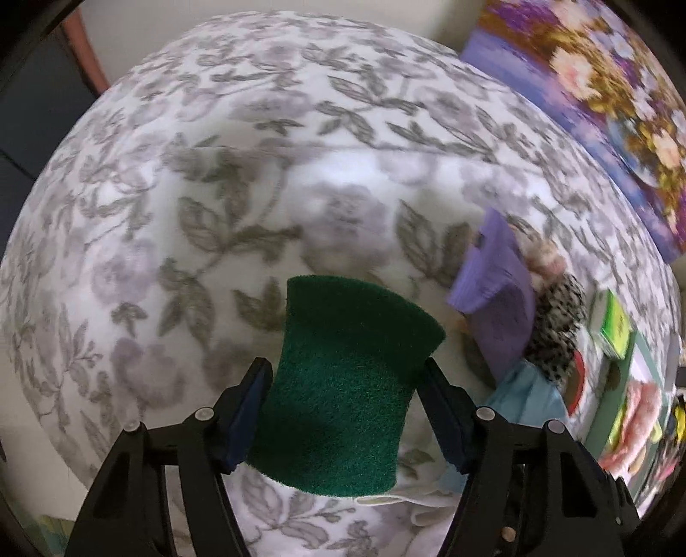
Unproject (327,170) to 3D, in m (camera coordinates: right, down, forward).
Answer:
(-0.010, -0.083, 0.164)

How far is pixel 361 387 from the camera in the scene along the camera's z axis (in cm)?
10.0

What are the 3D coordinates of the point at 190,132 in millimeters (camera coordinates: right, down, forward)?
(-135, -144, 172)

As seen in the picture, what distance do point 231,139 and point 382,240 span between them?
14.7cm

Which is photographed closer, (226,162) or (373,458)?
(373,458)

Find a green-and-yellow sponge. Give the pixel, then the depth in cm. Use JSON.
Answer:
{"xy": [347, 381], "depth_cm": 10.0}

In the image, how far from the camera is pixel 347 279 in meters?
0.107

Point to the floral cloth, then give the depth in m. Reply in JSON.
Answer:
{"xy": [214, 193], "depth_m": 0.160}

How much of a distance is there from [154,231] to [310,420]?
0.166 metres

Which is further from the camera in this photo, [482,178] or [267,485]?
[482,178]

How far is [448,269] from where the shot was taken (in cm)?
16.2

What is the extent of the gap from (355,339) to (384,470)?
0.204 ft

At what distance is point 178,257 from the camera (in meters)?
0.150

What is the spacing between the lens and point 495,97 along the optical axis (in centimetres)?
21.4

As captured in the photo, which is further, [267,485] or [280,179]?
[280,179]

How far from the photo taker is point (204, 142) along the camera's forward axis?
0.170 meters

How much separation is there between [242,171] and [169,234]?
68 mm

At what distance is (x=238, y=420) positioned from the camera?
2.84 inches

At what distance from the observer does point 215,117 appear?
0.177m
